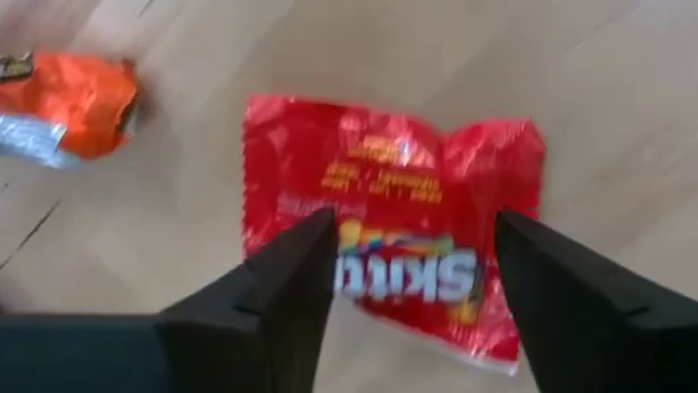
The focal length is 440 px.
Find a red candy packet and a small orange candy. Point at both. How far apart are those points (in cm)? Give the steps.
Red candy packet: pixel (393, 172), depth ≈ 11.3 cm
Small orange candy: pixel (51, 111), depth ≈ 12.2 cm
Difference in the image plane ≈ 9.8 cm
Depth difference = 12.2 - 11.3 = 0.9 cm
Total distance = √(difference in the image plane² + depth difference²) = √(9.8² + 0.9²) = 9.8 cm
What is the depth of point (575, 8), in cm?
10.7
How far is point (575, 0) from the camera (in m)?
0.107
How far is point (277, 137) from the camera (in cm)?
11.8
